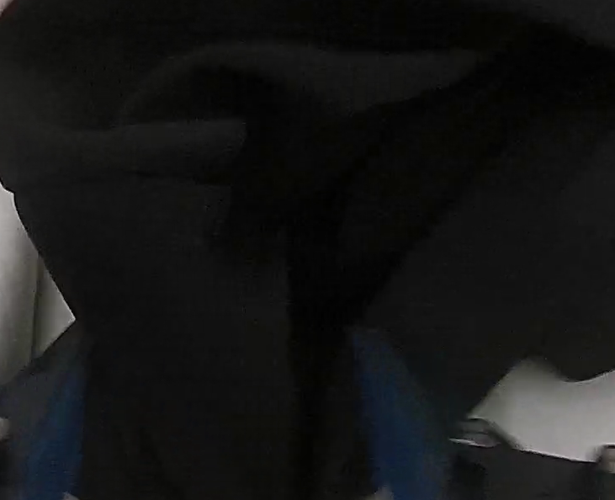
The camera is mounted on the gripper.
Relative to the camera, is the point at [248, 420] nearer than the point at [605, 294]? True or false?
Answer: True.
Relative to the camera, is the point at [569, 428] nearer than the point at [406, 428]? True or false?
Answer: False.
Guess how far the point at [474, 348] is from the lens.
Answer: 139 mm.
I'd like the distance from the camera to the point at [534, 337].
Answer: 140 mm.
